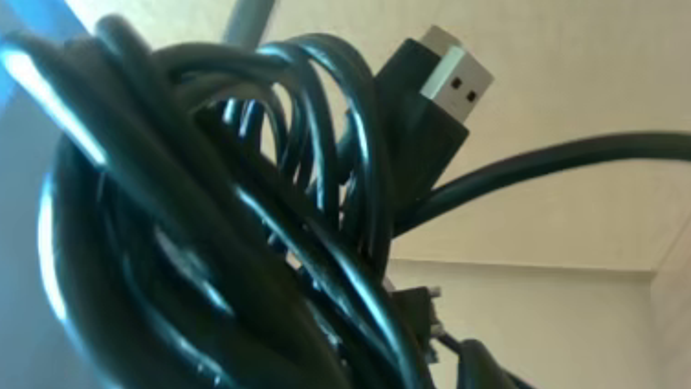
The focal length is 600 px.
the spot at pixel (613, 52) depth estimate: 0.59 m
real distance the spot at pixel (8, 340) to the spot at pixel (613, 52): 2.89 m
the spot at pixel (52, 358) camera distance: 3.05 m
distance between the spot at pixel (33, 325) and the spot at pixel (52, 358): 0.24 m
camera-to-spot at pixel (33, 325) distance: 2.90 m
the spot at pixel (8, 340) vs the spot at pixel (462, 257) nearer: The spot at pixel (462, 257)
